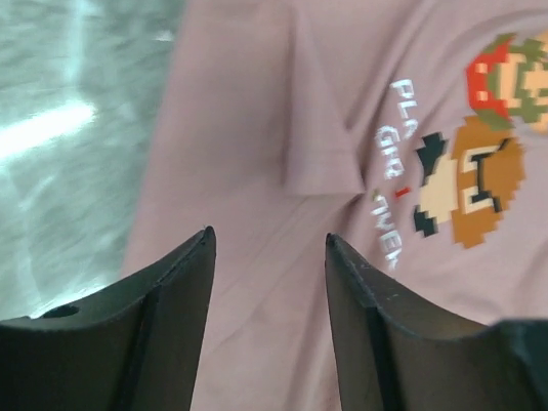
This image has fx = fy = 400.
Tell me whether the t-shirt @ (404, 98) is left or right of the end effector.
right
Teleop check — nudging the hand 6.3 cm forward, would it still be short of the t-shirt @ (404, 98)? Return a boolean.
True
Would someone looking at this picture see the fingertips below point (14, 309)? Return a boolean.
False
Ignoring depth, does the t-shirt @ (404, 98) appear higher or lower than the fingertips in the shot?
Higher
